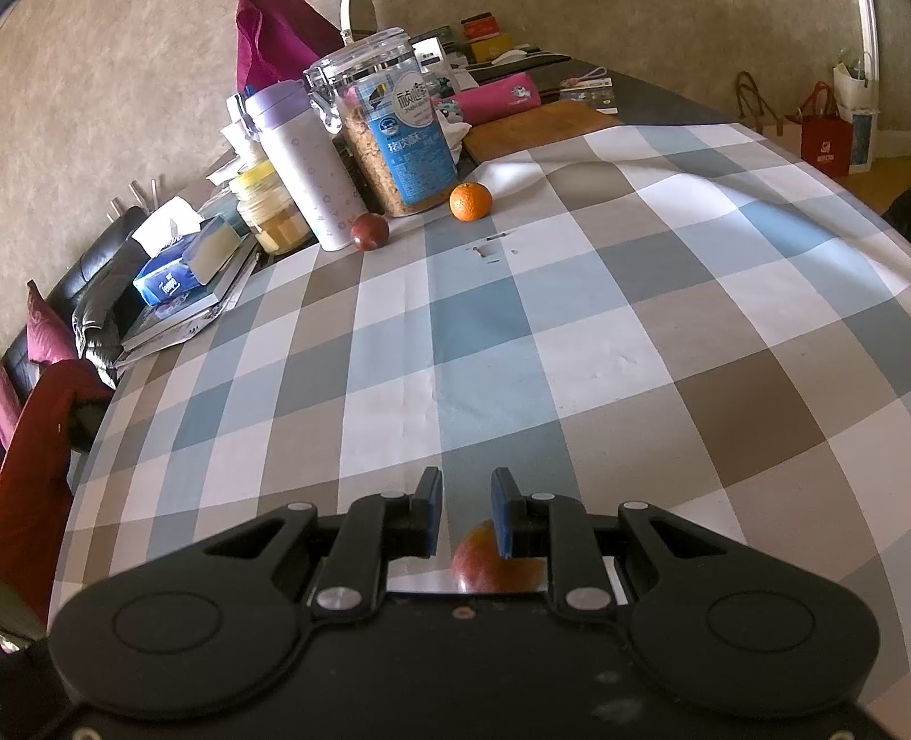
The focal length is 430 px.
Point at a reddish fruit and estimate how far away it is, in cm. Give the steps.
Position in the image: (368, 229)
Edges: (352, 237), (388, 225)
Size in the image = √((388 - 352)² + (237 - 225)²) = 38 px
Actual size ≈ 3.5 cm
Distance from the camera = focal length · actual size / size in the image = 430 · 3.5 / 38 = 39.6 cm
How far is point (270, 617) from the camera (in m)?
0.048
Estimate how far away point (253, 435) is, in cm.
27.9
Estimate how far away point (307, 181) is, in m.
0.362
